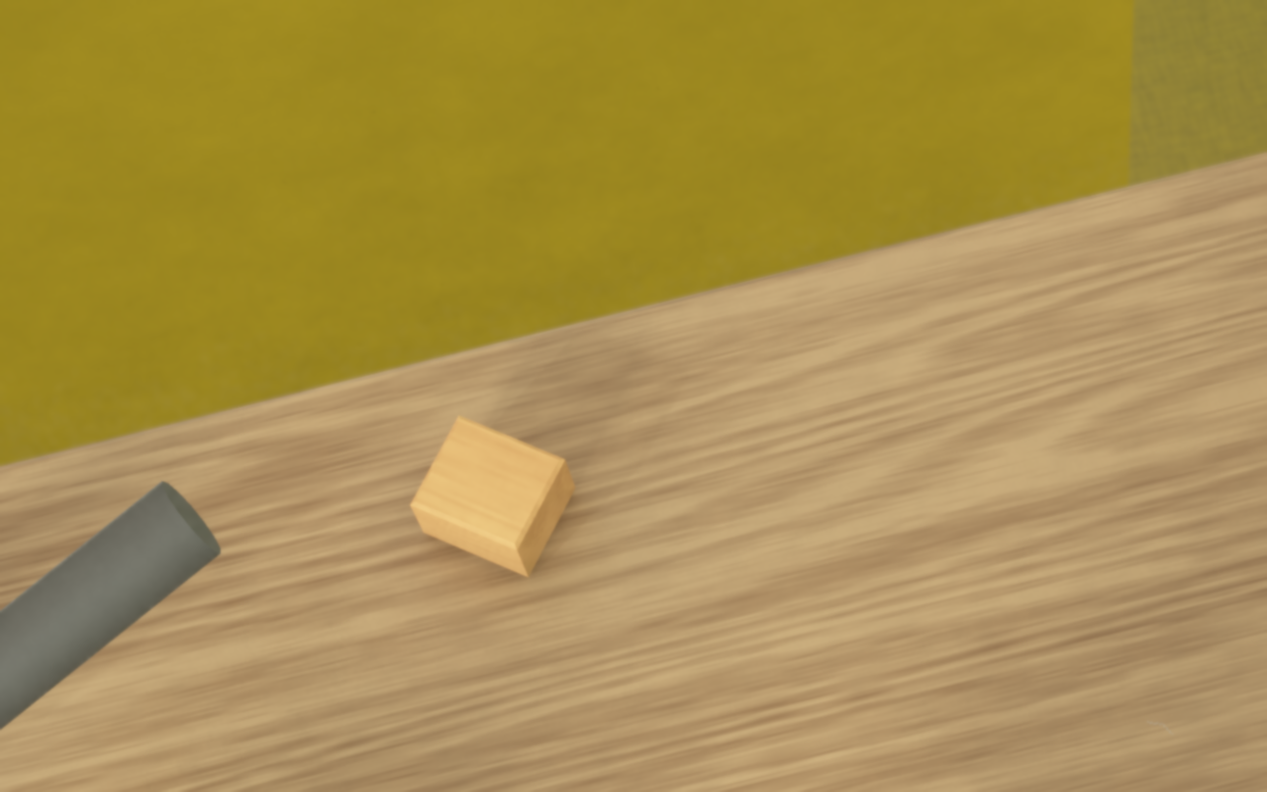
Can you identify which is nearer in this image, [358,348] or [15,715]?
[15,715]

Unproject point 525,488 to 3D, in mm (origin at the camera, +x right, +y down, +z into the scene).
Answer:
(-27, 23, 817)

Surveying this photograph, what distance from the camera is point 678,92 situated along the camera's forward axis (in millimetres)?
1418

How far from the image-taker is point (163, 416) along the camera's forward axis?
62.57 inches

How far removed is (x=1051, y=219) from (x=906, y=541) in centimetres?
9.6

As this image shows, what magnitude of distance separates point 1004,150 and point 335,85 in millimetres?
342

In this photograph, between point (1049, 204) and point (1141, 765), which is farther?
point (1049, 204)

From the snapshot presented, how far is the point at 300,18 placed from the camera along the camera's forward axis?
4.277ft

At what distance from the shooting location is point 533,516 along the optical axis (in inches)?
32.08

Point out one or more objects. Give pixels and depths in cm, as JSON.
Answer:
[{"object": "block", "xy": [493, 496], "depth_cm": 81.8}]

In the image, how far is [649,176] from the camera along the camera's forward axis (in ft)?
4.85

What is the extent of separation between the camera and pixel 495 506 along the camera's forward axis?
32.14 inches

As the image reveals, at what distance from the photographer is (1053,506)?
821 mm

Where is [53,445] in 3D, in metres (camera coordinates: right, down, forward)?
(-0.280, 0.024, 1.592)

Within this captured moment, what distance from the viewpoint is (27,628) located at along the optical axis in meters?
0.77

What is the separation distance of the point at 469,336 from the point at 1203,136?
0.46m

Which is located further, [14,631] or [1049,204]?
[1049,204]
